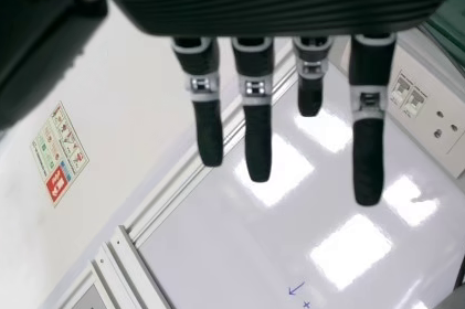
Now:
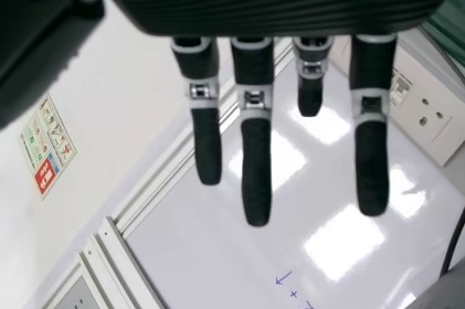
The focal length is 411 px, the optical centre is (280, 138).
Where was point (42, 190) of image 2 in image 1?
[54, 197]
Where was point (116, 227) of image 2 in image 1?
[129, 236]
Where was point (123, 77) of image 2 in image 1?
[136, 87]
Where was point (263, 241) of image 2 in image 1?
[271, 249]
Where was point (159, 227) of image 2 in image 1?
[172, 237]
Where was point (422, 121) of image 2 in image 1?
[436, 134]
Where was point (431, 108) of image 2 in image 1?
[445, 121]
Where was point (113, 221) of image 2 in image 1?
[125, 230]
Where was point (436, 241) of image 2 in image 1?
[450, 252]
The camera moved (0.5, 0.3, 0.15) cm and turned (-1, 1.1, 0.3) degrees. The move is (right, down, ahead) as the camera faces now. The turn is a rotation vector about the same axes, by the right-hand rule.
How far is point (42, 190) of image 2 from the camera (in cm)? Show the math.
In image 1: (54, 197)
Lens distortion: too large to triangulate
Estimated depth ≈ 47.7 cm
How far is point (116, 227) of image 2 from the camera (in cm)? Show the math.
In image 1: (129, 236)
Lens distortion: too large to triangulate
Estimated depth ≈ 39.5 cm
